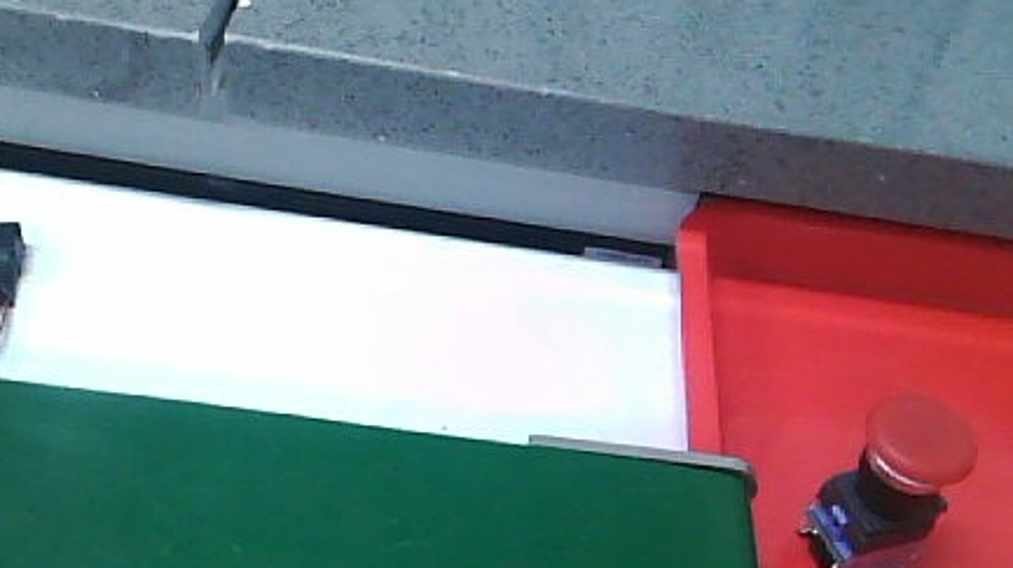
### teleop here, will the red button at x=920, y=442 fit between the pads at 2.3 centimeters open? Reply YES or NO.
NO.

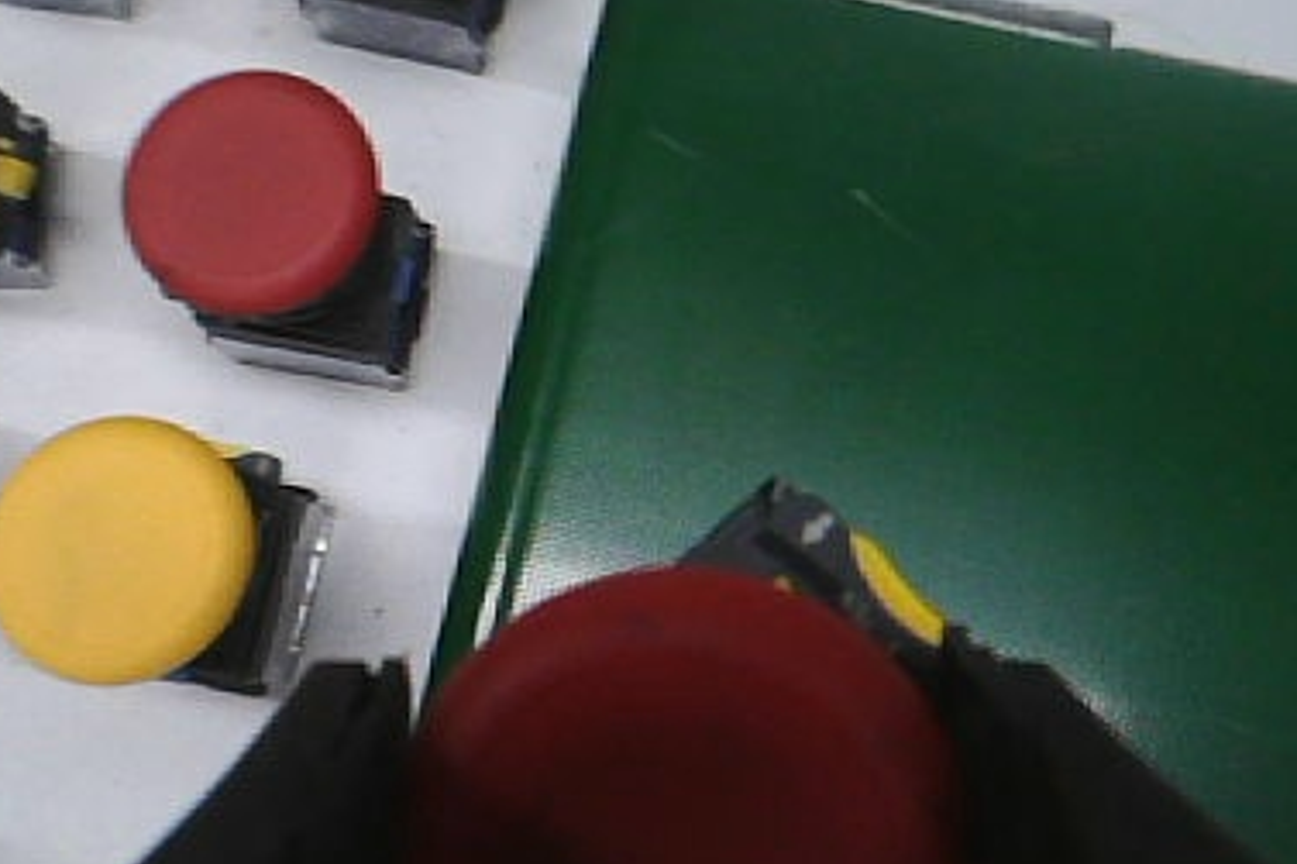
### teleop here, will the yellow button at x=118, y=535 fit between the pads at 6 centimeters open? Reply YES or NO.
YES.

